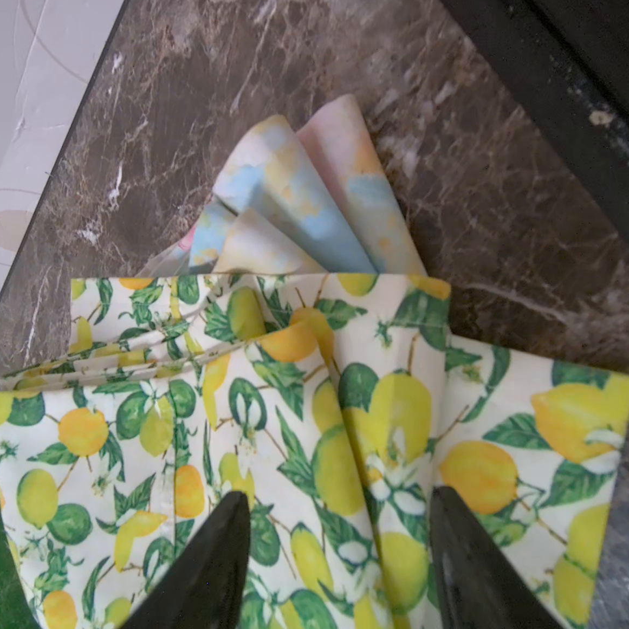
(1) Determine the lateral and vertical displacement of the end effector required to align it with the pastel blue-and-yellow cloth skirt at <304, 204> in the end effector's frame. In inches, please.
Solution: Left 0.4 inches / up 2.3 inches.
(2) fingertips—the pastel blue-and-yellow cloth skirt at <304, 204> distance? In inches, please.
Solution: 3.6 inches.
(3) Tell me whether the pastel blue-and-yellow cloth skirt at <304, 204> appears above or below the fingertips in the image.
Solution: Above.
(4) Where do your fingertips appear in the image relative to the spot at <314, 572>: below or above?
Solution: Above.
